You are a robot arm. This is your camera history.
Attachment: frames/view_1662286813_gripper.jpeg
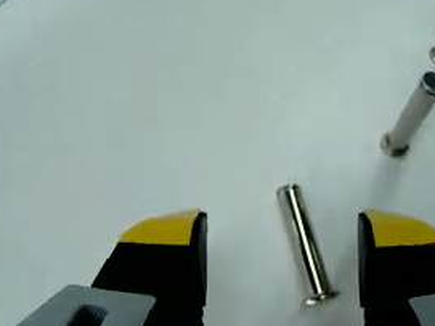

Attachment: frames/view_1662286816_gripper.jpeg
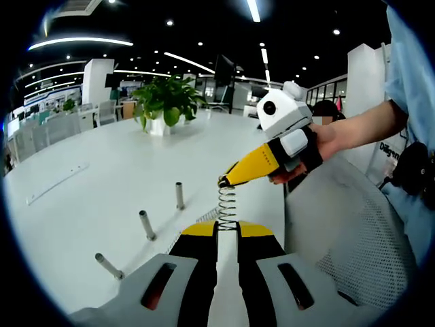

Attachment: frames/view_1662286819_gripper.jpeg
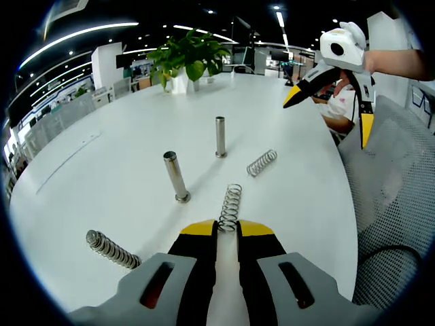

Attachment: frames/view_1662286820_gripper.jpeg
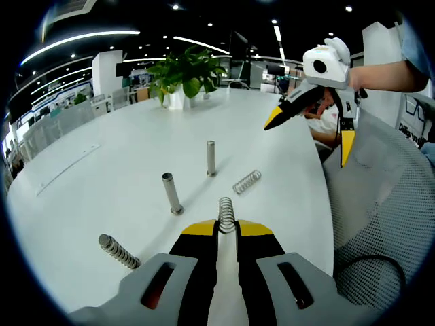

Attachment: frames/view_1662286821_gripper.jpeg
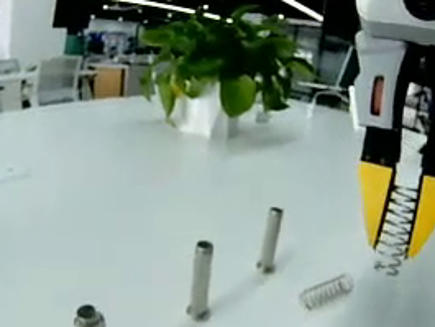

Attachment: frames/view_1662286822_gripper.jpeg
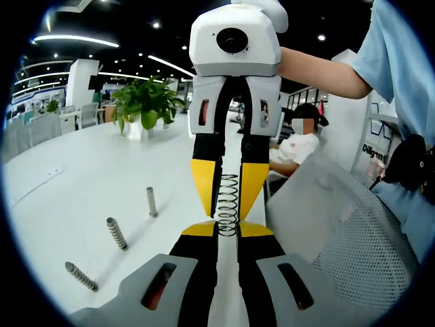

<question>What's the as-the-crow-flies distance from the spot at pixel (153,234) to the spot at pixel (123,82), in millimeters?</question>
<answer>6785</answer>
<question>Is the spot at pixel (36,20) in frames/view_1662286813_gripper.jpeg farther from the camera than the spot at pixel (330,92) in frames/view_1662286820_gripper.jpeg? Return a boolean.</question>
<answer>True</answer>
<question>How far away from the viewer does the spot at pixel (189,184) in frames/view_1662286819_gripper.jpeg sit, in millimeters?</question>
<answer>166</answer>
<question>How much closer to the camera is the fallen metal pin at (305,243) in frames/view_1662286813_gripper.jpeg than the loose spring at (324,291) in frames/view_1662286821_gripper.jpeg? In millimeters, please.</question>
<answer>106</answer>
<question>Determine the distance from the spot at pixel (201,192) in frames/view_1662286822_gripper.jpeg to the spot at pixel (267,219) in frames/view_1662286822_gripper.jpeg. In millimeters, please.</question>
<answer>222</answer>
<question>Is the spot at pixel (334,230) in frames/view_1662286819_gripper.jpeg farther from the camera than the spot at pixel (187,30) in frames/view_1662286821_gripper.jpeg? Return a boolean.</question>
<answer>False</answer>
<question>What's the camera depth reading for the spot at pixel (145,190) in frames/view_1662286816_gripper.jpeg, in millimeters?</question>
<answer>286</answer>
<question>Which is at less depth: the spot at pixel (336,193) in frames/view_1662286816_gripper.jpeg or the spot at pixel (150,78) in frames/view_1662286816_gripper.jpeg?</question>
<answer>spot at pixel (336,193) in frames/view_1662286816_gripper.jpeg</answer>
